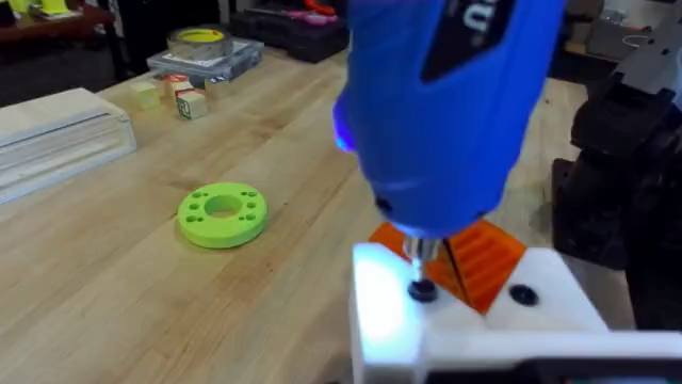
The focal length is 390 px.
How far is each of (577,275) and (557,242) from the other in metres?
0.042

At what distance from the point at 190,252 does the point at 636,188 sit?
45.5 centimetres

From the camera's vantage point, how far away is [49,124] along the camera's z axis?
1.444ft

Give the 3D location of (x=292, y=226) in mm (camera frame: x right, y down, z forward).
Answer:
(-48, 33, 412)

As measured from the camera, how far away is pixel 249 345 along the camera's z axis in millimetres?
303

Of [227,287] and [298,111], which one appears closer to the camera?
[227,287]

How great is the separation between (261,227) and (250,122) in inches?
9.65

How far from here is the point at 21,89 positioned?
7.990ft

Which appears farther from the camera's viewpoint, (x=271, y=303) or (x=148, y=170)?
(x=148, y=170)

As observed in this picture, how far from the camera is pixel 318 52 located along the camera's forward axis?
801 millimetres

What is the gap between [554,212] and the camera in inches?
17.86

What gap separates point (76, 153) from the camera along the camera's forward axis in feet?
1.519

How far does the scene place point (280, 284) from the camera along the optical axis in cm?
35.1

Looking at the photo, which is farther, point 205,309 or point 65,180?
point 65,180

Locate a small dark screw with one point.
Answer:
(422, 288)

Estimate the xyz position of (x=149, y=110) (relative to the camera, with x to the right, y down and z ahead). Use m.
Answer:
(-0.288, -0.130, 0.594)

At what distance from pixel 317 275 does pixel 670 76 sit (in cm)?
36.8

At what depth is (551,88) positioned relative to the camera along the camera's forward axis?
794mm
